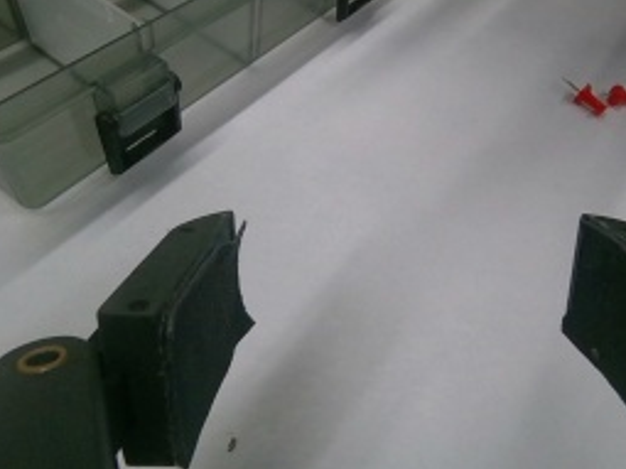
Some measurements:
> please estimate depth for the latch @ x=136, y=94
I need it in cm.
14.8 cm
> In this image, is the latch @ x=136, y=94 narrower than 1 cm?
no
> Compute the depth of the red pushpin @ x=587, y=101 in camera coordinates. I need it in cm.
22.7 cm
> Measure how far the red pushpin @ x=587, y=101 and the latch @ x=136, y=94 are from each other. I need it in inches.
7.1 in
